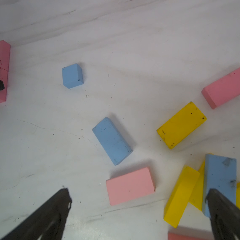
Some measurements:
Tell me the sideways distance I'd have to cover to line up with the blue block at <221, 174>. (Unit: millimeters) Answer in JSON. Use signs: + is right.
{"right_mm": 90}
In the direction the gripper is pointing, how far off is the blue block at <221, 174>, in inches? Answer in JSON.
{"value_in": 1.9}
